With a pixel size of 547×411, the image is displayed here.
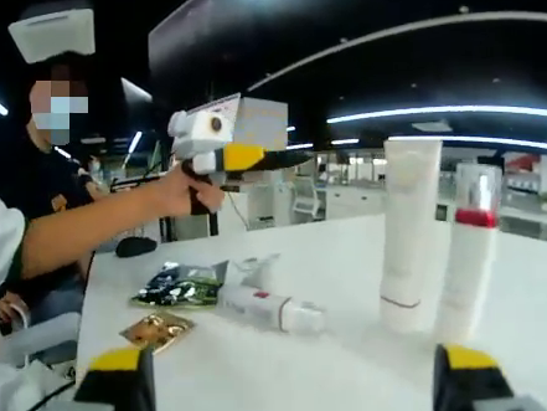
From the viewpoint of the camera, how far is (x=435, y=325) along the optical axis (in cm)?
18.1

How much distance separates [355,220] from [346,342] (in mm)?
757

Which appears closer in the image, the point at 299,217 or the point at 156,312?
the point at 156,312

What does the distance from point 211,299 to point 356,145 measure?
5621 millimetres

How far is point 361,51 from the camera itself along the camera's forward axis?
9.917 feet

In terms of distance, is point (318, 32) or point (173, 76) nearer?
point (173, 76)

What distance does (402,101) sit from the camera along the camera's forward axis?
423.6 cm

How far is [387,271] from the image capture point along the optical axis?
0.23 meters

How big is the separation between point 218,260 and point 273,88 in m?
5.02

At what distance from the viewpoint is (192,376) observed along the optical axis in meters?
0.17

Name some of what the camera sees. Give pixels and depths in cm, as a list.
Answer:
- gold sachet [159, 330]: 22.5 cm
- red-banded bottle [470, 255]: 15.6 cm
- tall tube [411, 234]: 20.5 cm
- green sachet [176, 286]: 33.6 cm
- small tube [269, 307]: 24.2 cm

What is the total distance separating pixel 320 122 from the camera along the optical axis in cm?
559.9

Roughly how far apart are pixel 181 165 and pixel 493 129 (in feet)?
18.93

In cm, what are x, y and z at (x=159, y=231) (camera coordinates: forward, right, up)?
(180.9, -85.2, -17.3)

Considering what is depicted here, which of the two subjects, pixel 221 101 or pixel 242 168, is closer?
pixel 242 168

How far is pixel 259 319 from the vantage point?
0.25m

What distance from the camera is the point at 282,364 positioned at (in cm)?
18.7

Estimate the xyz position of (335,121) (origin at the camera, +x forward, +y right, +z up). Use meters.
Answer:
(5.460, 1.329, 1.894)
